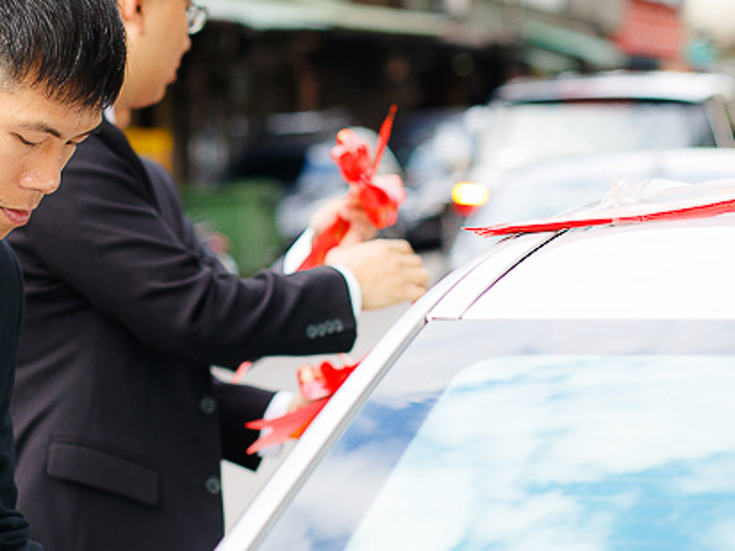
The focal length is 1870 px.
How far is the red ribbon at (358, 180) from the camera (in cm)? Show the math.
Edges: (394, 106), (301, 267)
Real span ≈ 32.0 cm
Span in pixels = √((394 − 301)² + (267 − 106)²) = 186 px
Depth = focal length × real span / span in pixels = 1870 × 32.0 / 186 = 321.7 cm
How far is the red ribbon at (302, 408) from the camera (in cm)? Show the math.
Edges: (336, 360), (251, 453)
Real span ≈ 19.8 cm
Span in pixels = √((336 − 251)² + (453 − 360)²) = 126 px
Depth = focal length × real span / span in pixels = 1870 × 19.8 / 126 = 293.9 cm
